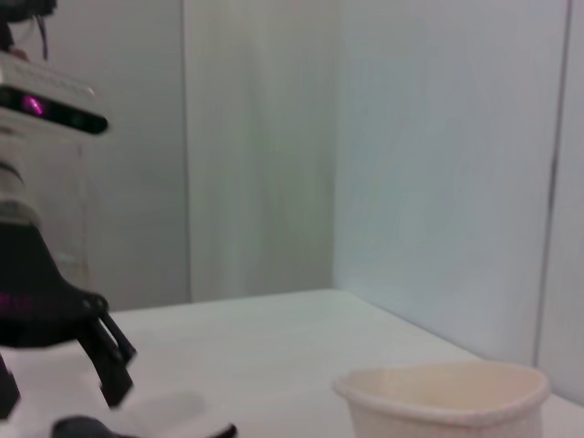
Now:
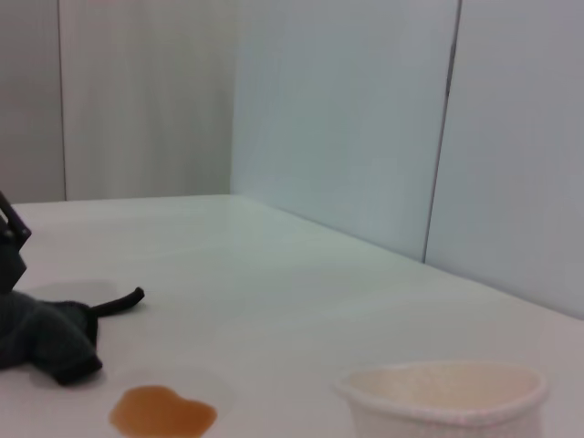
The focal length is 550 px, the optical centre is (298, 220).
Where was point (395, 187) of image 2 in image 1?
[497, 297]
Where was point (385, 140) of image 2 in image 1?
[484, 248]
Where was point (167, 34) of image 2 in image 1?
[275, 125]
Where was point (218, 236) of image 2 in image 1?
[315, 344]
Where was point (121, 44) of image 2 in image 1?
[235, 134]
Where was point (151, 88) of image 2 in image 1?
[260, 174]
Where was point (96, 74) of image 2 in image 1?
[213, 161]
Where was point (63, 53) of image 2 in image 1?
[186, 141]
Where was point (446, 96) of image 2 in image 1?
[546, 208]
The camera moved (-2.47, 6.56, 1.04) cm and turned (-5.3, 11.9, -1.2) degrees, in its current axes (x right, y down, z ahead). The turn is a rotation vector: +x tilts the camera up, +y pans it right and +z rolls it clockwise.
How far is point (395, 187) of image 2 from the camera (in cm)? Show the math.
In image 1: (497, 297)
Lens distortion: small
Without the rotation = (497, 297) rotated by (5.3, -11.9, 1.2) degrees = (373, 246)
Disparity in y = 246 − 187 = 59 px
Pixels from centre = 246 − 220 = 26 px
Depth = (focal length × move down − pixels from centre × move ahead) ÷ disparity = (550 × 6.56 − 26 × 1.04) ÷ 59 = (3608 − 27.04) ÷ 59 = 3580.96 ÷ 59 = 60.7 cm
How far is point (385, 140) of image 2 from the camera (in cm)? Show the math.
In image 1: (484, 248)
Lens distortion: small
Without the rotation = (484, 248) rotated by (5.3, -11.9, 1.2) degrees = (363, 199)
Disparity in y = 199 − 140 = 59 px
Pixels from centre = 199 − 220 = -21 px
Depth = (focal length × move down − pixels from centre × move ahead) ÷ disparity = (550 × 6.56 − (-21) × 1.04) ÷ 59 = (3608 − (-21.84)) ÷ 59 = 3629.84 ÷ 59 = 61.5 cm
